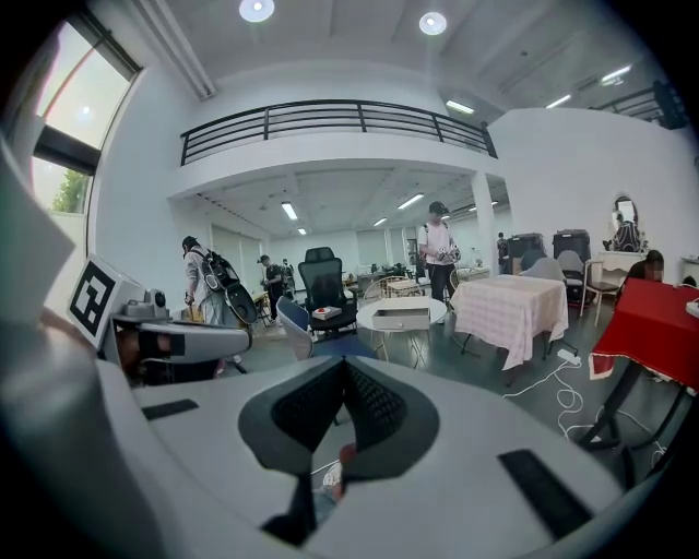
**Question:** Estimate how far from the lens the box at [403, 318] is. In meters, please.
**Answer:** 0.635 meters

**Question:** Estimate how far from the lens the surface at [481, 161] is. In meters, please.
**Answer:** 2.285 meters

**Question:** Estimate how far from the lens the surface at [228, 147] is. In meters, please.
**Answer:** 1.849 meters

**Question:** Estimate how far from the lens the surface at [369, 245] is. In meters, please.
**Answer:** 5.759 meters

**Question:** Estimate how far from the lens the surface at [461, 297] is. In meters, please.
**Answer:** 1.198 meters

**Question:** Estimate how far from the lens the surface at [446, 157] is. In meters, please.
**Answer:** 2.179 meters

